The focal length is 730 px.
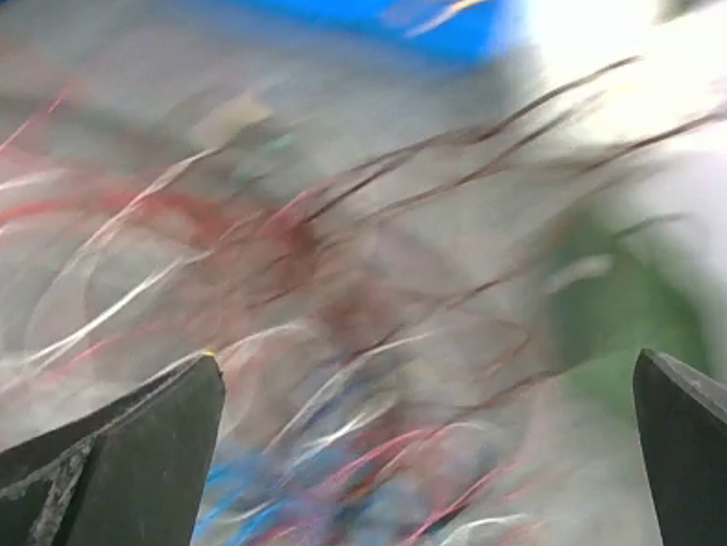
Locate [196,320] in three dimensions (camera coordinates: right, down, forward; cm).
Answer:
(-8.5, 2.4, 38.2)

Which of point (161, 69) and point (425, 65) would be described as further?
point (425, 65)

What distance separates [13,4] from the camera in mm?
416

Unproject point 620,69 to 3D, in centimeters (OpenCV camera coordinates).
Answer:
(25.5, -20.2, 69.6)

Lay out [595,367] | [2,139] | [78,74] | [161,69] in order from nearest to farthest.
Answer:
[2,139] → [78,74] → [161,69] → [595,367]

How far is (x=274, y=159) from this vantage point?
48.6cm

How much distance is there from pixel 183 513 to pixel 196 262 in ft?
0.924

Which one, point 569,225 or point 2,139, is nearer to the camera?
point 2,139

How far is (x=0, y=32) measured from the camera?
401 millimetres

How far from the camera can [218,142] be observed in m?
0.460

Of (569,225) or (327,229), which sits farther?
(569,225)

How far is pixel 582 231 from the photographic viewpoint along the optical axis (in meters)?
0.608

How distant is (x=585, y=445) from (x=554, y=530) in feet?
0.300

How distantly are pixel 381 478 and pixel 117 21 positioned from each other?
0.318 m

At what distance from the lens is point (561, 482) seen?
509 millimetres

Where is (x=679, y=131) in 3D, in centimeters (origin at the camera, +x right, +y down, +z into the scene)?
(35.7, -16.0, 78.5)

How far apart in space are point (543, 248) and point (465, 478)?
0.870ft

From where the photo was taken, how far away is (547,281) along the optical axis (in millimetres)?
607

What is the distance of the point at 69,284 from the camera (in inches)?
13.88

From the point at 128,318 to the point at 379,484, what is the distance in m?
0.162

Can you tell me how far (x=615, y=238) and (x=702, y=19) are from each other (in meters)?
0.300

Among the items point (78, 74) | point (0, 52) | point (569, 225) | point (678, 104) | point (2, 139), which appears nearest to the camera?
point (2, 139)

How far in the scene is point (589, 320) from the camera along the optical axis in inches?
21.09
